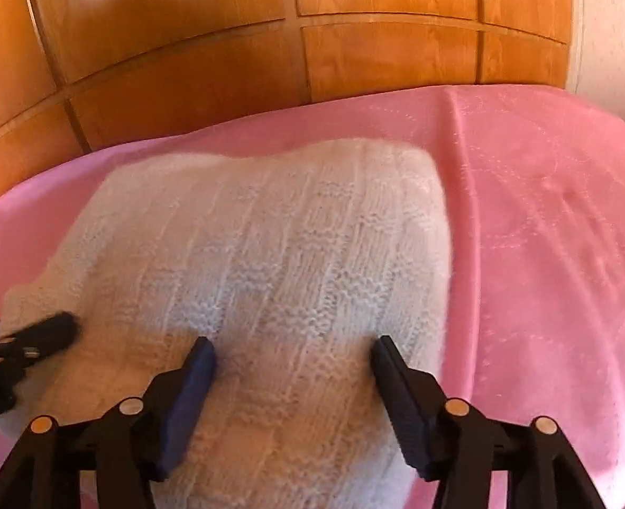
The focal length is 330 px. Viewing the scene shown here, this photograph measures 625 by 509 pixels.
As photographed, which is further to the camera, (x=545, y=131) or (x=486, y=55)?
(x=486, y=55)

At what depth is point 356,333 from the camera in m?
0.114

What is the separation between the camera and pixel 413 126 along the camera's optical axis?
0.353 meters

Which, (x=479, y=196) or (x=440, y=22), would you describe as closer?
(x=479, y=196)

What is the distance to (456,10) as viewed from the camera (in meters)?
0.424

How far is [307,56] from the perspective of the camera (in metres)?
0.432

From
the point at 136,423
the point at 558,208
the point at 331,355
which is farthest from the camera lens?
the point at 558,208

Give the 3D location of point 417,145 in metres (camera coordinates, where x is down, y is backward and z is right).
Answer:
(-0.113, -0.317, 0.110)

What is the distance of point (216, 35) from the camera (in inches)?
14.48

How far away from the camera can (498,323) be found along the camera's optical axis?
164 millimetres

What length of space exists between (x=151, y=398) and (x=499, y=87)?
65.8cm

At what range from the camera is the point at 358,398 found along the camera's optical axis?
0.329 feet

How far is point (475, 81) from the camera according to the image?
53.4cm

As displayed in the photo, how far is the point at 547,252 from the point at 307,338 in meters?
0.197

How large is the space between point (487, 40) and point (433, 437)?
2.287ft

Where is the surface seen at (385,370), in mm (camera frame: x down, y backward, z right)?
(36, -96, 23)

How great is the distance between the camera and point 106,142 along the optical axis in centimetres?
40.4

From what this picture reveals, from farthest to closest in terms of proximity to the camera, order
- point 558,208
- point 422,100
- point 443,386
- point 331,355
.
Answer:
point 422,100, point 558,208, point 443,386, point 331,355

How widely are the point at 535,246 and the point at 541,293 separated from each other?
0.148ft

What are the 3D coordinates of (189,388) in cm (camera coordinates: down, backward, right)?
(3.9, -8.6, -3.6)

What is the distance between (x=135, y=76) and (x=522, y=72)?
2.496ft

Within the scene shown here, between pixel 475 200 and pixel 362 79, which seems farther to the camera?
pixel 362 79

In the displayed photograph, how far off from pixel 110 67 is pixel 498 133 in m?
0.515
